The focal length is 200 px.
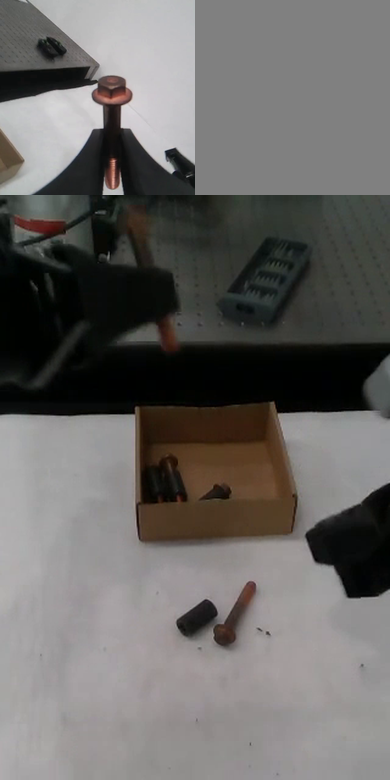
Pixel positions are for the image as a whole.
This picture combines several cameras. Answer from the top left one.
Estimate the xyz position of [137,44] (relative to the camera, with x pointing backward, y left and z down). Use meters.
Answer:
(-0.773, -0.159, -0.208)

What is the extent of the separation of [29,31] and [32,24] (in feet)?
0.285

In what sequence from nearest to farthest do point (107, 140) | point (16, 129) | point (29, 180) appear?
point (107, 140), point (29, 180), point (16, 129)

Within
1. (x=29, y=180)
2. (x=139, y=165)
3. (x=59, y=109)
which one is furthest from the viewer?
(x=59, y=109)

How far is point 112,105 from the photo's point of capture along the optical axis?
0.093 m

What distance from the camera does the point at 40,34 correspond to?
2.729 feet

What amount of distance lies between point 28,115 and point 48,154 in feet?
0.401

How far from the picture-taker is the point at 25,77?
61.3 cm

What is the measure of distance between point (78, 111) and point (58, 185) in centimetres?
58.7

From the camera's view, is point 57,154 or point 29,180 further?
point 57,154

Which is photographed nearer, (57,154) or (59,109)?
(57,154)

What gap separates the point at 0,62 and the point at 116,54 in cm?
45.3

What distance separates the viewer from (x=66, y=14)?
962 millimetres

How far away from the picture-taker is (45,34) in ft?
2.814

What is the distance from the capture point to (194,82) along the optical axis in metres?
0.676

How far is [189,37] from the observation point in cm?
65.8

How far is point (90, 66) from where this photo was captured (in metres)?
0.851

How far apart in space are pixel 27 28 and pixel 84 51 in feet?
0.833

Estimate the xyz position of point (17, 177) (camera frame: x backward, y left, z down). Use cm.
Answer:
(-40.1, 15.1, 15.1)

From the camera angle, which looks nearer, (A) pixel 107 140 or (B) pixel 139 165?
(B) pixel 139 165

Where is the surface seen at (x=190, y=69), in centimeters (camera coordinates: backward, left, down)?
(-67.5, -32.1, -9.7)

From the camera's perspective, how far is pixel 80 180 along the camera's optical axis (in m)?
0.069
